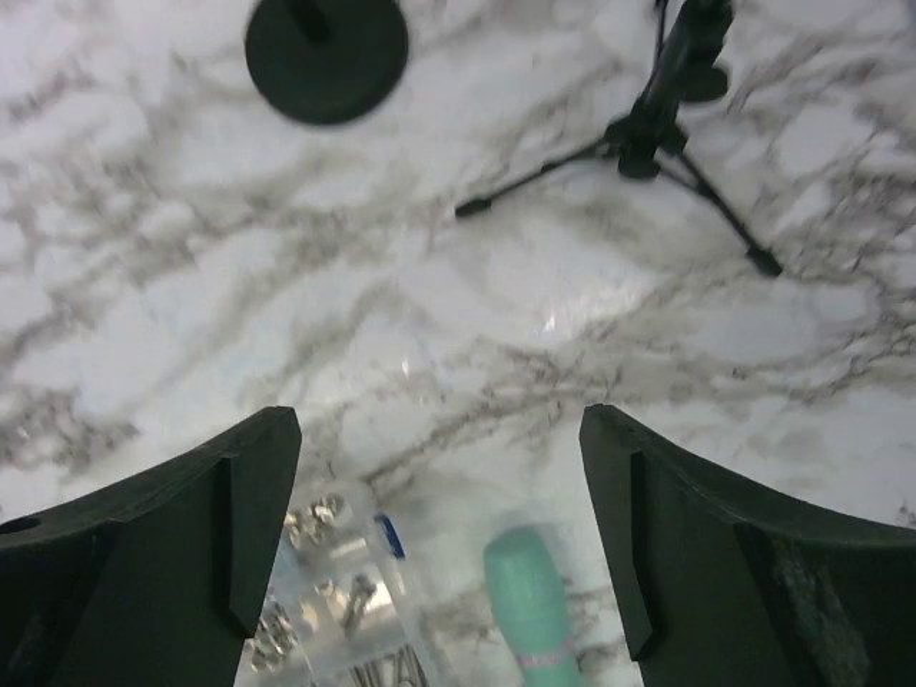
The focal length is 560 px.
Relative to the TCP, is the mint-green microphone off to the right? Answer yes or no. Yes
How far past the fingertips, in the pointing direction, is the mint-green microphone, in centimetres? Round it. 2
